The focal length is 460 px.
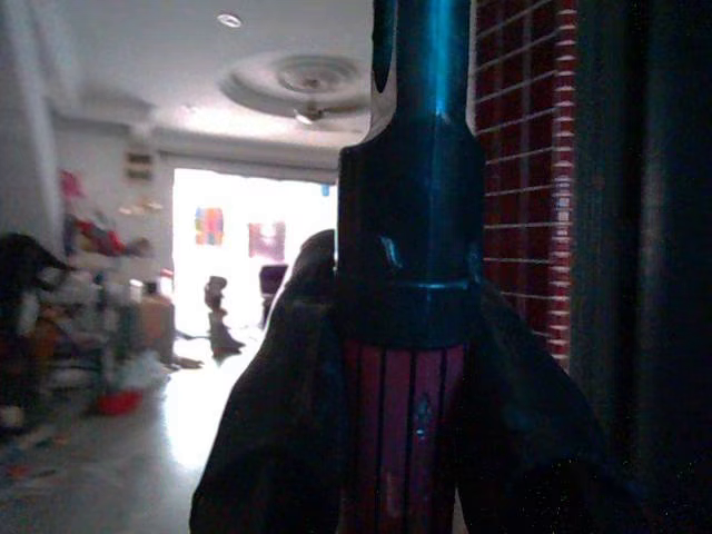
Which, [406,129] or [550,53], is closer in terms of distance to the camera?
[406,129]

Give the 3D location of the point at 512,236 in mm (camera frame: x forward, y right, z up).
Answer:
(688, 231, 46)

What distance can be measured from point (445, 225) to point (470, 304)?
12 mm

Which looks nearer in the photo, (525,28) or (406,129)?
(406,129)

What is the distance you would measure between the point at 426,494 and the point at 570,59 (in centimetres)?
67.3

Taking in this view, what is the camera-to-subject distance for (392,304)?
0.061 m

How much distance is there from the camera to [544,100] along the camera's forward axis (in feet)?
2.029

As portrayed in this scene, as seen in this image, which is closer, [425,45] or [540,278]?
[425,45]

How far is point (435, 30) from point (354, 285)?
0.119 ft

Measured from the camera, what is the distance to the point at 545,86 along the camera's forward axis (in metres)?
0.615

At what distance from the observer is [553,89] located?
0.606 metres

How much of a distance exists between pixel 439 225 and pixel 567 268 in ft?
2.131

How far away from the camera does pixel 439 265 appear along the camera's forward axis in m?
0.061

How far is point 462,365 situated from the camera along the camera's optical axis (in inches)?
2.57

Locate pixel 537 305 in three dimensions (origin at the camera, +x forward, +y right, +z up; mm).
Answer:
(669, 263, -58)

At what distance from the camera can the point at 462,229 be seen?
62 millimetres

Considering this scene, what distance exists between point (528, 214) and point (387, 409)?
2.136 feet

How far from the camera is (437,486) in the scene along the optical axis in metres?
0.068

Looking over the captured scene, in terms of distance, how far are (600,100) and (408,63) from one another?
0.690 m

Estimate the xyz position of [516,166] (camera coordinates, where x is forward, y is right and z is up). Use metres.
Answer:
(0.668, 0.232, 0.149)

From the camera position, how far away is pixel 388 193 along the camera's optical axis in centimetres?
6.1
